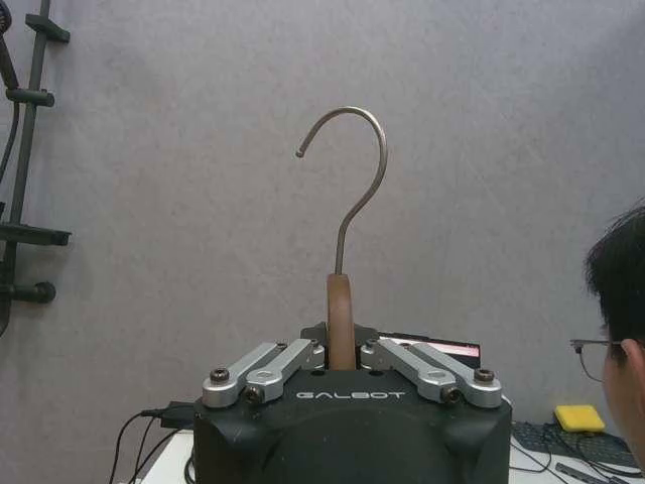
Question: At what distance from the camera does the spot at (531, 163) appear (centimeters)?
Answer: about 112.7 centimeters

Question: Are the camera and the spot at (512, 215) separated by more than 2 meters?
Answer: no

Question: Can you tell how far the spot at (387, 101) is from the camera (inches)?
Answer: about 44.0 inches

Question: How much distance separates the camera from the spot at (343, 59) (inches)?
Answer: about 43.9 inches

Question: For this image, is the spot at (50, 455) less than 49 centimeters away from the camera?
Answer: no

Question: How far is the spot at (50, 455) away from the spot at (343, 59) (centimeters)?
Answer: about 139.2 centimeters

